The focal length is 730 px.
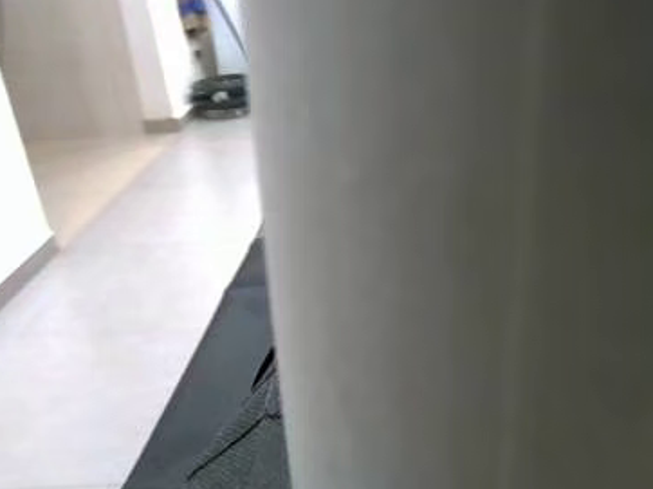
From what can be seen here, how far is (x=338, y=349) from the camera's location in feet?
0.18

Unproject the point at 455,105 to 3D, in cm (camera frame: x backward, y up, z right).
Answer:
(-4.6, 0.9, 0.8)

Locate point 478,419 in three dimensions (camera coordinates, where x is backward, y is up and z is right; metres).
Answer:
(-0.051, -0.012, 0.011)

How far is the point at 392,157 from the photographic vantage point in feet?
0.16

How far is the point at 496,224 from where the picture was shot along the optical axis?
0.05 m

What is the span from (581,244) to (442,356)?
1.2cm

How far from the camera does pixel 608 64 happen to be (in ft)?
0.14

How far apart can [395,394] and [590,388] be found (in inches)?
0.55

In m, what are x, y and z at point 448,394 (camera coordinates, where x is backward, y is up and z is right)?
(-0.051, -0.011, 0.009)

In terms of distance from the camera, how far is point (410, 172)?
0.158 feet

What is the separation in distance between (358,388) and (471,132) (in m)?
0.02

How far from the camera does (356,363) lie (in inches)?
2.17

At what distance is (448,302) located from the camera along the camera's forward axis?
4.9cm

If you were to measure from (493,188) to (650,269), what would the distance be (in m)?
0.01

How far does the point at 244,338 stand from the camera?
1.616 ft

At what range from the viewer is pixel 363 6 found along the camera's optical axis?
0.154 ft
